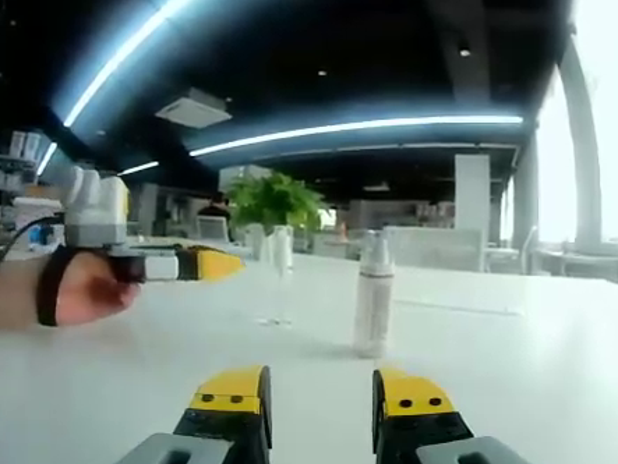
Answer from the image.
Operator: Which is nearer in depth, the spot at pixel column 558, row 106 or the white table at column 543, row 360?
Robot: white table at column 543, row 360
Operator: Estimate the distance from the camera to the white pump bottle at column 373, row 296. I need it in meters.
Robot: 0.3
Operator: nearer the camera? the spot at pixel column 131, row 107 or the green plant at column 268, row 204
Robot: green plant at column 268, row 204
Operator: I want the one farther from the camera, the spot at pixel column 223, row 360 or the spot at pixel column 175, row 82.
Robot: spot at pixel column 175, row 82
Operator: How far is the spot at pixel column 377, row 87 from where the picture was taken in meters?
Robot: 3.2
